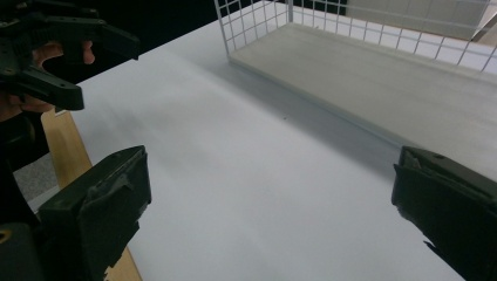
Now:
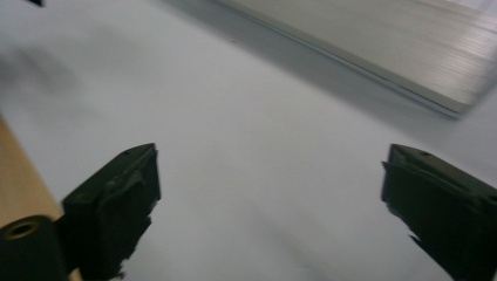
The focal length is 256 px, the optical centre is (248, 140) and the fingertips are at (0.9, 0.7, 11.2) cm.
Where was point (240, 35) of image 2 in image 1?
[291, 111]
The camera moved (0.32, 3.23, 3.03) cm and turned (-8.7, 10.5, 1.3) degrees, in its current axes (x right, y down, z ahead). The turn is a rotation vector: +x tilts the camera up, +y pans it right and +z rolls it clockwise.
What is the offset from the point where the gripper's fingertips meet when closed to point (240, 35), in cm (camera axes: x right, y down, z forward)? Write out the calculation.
Same point in image 1: (291, 111)
Lens distortion: small
Corrected for the turn = (291, 111) rotated by (8.7, -10.5, -1.3) degrees = (243, 71)
Parallax in y = 71 - 35 = 36 px
Pixels from centre = 71 - 140 = -69 px
Depth = (focal length * move down - pixels from centre * move ahead) / parallax = (256 * 3.23 - (-69) * 3.03) / 36 = (826.88 - (-209.07)) / 36 = 1035.95 / 36 = 28.8 cm
Right of the camera = (x - centre x) * depth / focal length = (240 - 248) * 28.8 / 256 = -0.9 cm
Down from the camera = (y - centre y) * depth / focal length = (35 - 140) * 28.8 / 256 = -11.8 cm
From the fingertips = (right, down, depth) - fingertips = (-0.9, -11.8, 28.8) - (0.9, 0.7, 11.2) = (-1.8, -12.5, 17.6) cm
Between the fingers? no
